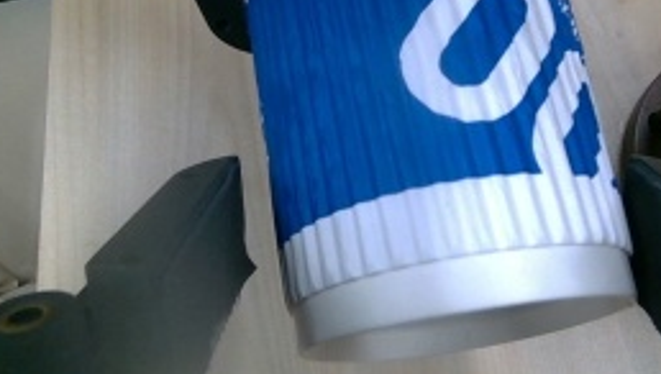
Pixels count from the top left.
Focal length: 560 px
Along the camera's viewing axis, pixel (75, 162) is 22.2 centimeters out.
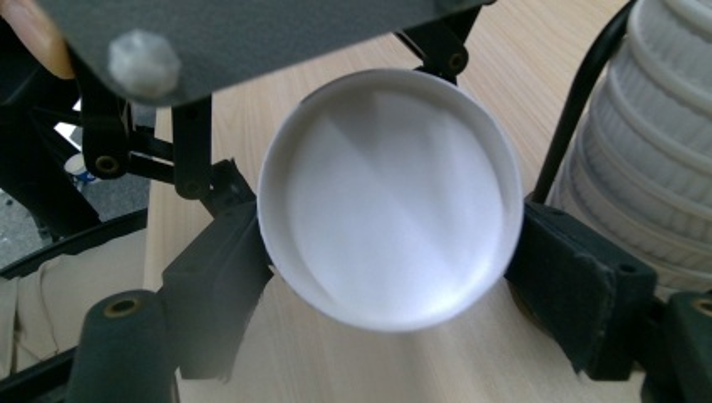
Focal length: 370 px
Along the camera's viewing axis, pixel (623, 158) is 11.1 centimeters out.
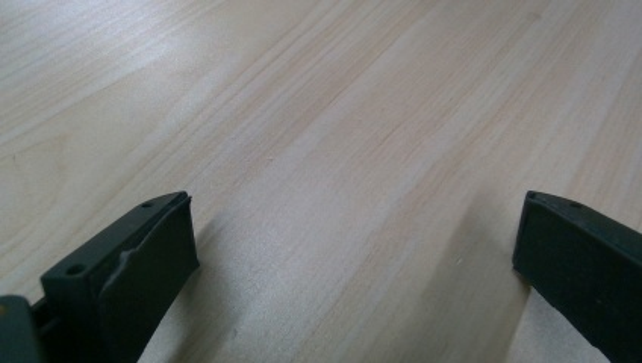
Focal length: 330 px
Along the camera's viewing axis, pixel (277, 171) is 11.5 centimeters out.
